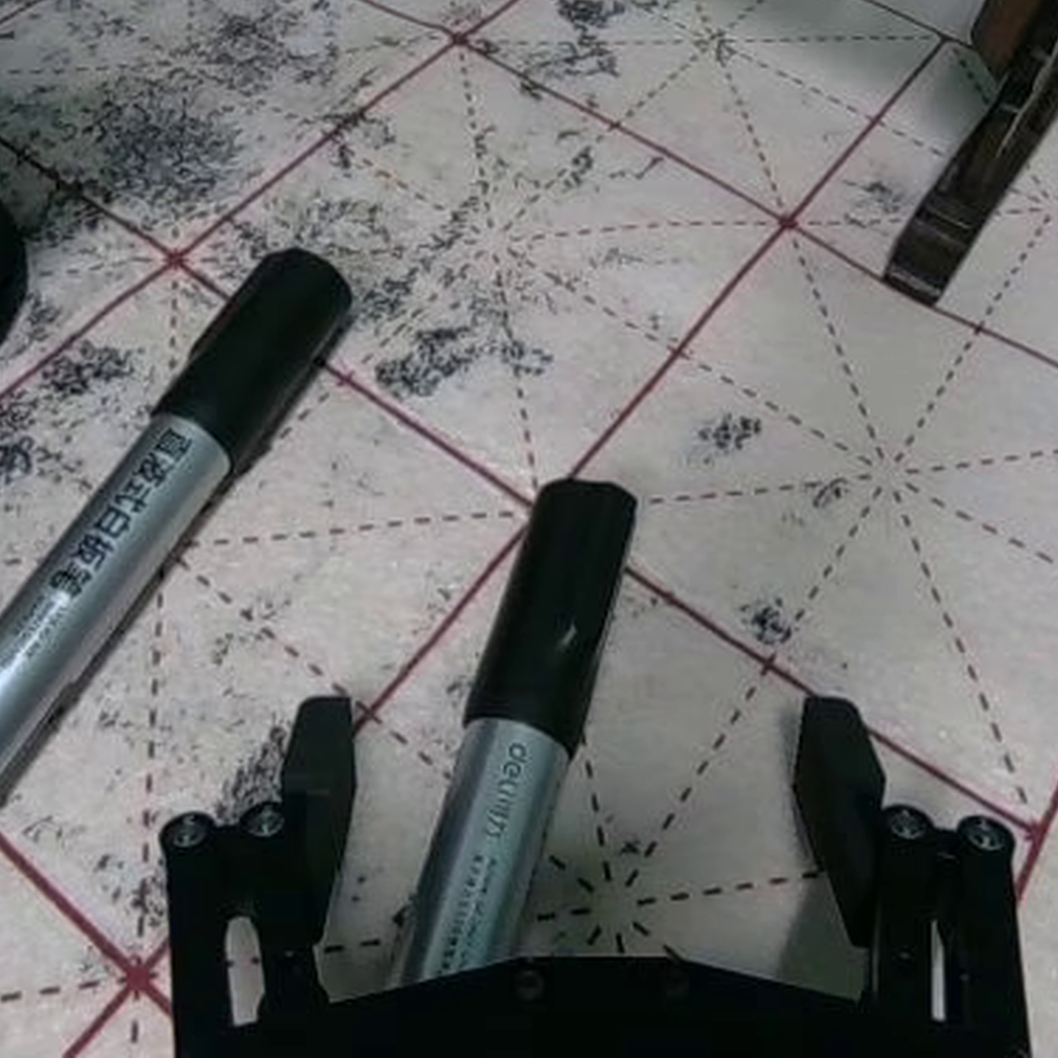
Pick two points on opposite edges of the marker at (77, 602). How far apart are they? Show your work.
True size ≈ 1.5 cm
Endpoints: (37, 572), (113, 629)
Size in pixels = sqrt((113 - 37)^2 + (629 - 572)^2) = 95 px
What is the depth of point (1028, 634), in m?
0.20
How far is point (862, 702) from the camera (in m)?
0.19
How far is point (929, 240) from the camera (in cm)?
24.0
